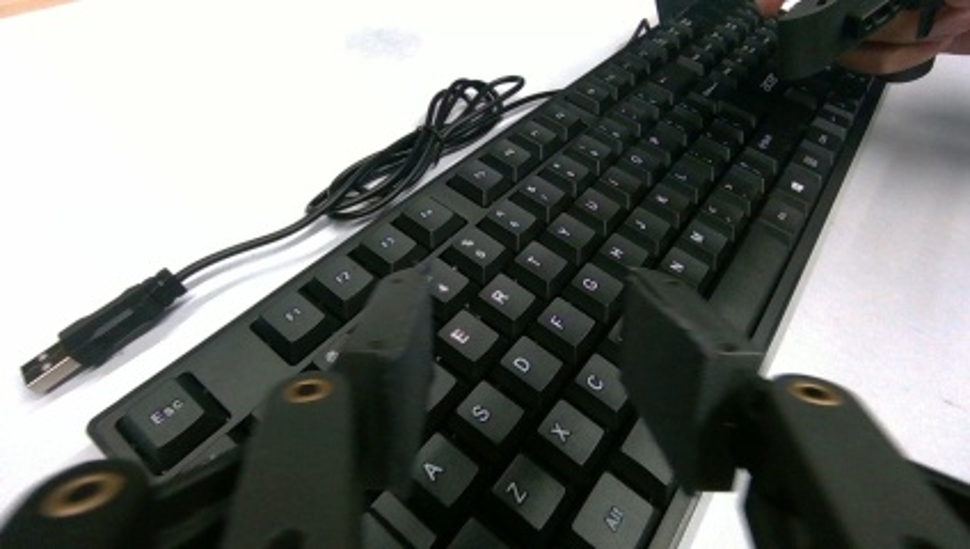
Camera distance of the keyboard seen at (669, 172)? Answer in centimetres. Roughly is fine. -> 20 centimetres
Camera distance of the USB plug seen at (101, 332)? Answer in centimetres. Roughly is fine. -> 14 centimetres
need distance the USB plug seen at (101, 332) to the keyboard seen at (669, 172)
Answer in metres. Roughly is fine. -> 0.21 metres
